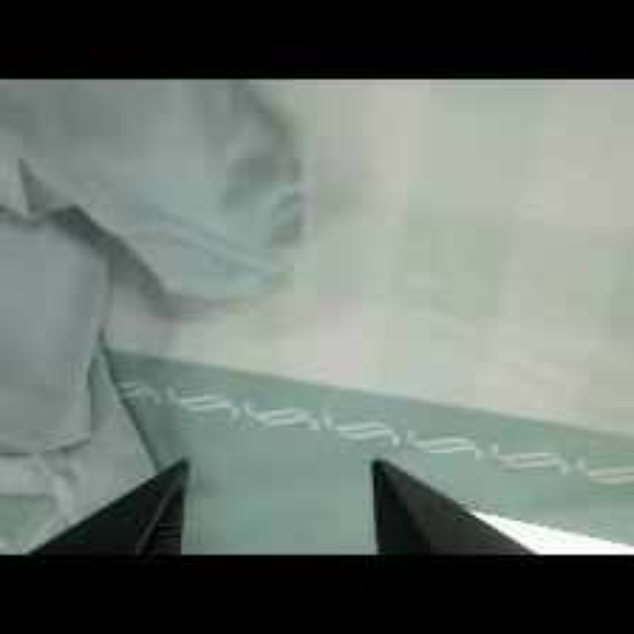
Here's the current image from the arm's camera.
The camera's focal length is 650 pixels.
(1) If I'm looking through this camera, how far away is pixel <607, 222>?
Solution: 9.4 inches
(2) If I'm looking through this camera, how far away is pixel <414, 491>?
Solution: 6.6 inches
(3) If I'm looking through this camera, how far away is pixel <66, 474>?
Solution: 12.6 inches
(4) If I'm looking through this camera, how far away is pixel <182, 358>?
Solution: 11.3 inches
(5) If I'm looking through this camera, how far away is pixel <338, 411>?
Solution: 11.2 inches
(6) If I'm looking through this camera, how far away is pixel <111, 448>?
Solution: 12.2 inches
